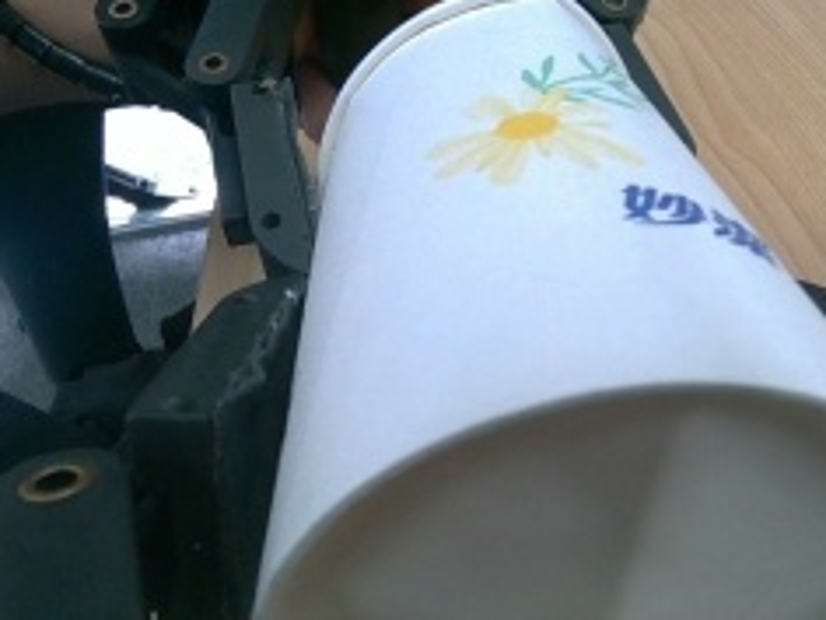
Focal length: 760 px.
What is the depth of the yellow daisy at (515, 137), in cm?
8.3
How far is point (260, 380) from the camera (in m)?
0.076
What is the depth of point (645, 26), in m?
0.395
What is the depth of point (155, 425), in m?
0.067
